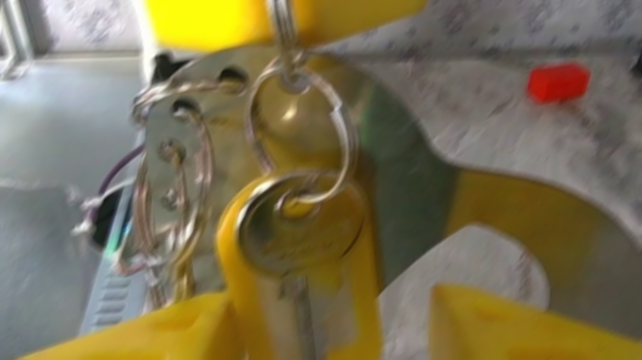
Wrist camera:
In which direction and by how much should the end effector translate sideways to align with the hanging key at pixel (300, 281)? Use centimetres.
left by 0.5 cm
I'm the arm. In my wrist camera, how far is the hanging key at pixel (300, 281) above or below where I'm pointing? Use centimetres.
up by 1.0 cm
